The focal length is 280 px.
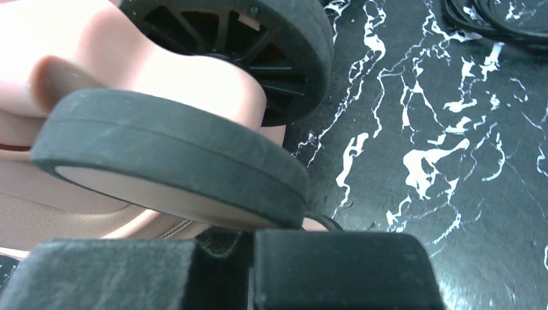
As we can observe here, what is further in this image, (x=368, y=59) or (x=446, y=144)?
(x=368, y=59)

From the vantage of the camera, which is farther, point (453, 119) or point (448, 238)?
point (453, 119)

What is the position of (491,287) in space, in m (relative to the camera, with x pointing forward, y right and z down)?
(0.171, 0.134, 0.080)

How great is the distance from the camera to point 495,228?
0.18 m

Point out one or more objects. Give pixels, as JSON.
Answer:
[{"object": "black wheel", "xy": [174, 168]}]

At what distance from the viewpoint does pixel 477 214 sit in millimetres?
189

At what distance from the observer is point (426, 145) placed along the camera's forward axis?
22.0 centimetres

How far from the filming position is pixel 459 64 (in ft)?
0.79

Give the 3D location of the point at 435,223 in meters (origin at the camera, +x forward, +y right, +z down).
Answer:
(0.195, 0.113, 0.046)

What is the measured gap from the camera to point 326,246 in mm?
33

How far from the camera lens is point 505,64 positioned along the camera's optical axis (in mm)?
228

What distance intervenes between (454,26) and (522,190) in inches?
6.33

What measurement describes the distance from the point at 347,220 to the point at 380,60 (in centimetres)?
15.9

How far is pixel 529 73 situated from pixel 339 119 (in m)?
0.15

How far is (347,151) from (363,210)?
0.05 m

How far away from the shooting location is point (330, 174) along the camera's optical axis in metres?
0.24

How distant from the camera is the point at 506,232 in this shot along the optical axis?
7.08 inches
